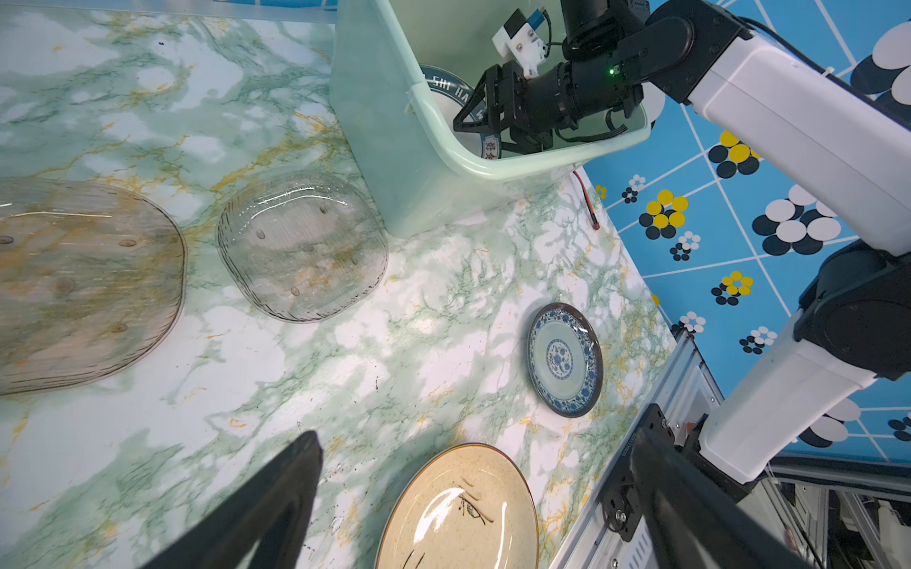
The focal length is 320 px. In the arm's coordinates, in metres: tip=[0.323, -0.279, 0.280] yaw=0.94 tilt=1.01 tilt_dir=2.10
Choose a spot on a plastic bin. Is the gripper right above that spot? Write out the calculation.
Plastic bin: pixel (432, 184)
Going straight down, the gripper lands at: (321, 427)
Offset right in the image ~ 0.038 m
Offset up in the image ~ 0.184 m
Image right, in the arm's axes = (cos(yaw), sin(yaw)) = (cos(0.94), sin(0.94)) = (0.590, 0.808)
Image up, in the arm's axes = (-sin(yaw), cos(yaw)) = (-0.808, 0.590)
Move = offset right * image right + offset up * image up = 0.038 * (0.590, 0.808) + 0.184 * (-0.808, 0.590) = (-0.126, 0.139) m
New position = tip + move = (0.323, -0.279) + (-0.126, 0.139) = (0.197, -0.140) m
Distance to move = sqrt((-0.126)**2 + 0.139**2) = 0.188 m
Lined up (within 0.02 m)? 0.188 >= 0.02, so no
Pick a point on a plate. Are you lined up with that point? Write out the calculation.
Plate: pixel (463, 520)
Going straight down, the gripper lands at: (321, 427)
Offset right in the image ~ 0.155 m
Offset up in the image ~ -0.086 m
Image right, in the arm's axes = (cos(yaw), sin(yaw)) = (cos(0.94), sin(0.94)) = (0.590, 0.808)
Image up, in the arm's axes = (-sin(yaw), cos(yaw)) = (-0.808, 0.590)
Move = offset right * image right + offset up * image up = 0.155 * (0.590, 0.808) + (-0.086) * (-0.808, 0.590) = (0.161, 0.075) m
New position = tip + move = (0.323, -0.279) + (0.161, 0.075) = (0.484, -0.204) m
Distance to move = sqrt(0.161**2 + 0.075**2) = 0.178 m
Lined up (within 0.02 m)? 0.178 >= 0.02, so no
